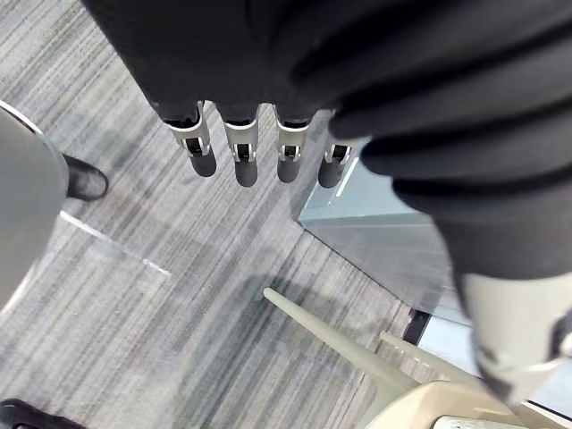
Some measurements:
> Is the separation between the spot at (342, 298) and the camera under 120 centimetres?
yes
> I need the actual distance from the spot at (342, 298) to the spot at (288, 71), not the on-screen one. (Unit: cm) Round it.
about 72 centimetres
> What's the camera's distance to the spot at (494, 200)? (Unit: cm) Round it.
about 6 centimetres
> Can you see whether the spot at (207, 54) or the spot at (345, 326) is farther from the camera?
the spot at (345, 326)
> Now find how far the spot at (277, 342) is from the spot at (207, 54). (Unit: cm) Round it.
about 68 centimetres
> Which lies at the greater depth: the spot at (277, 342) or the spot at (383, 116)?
the spot at (277, 342)
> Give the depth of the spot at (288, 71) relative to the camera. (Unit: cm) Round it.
about 7 centimetres
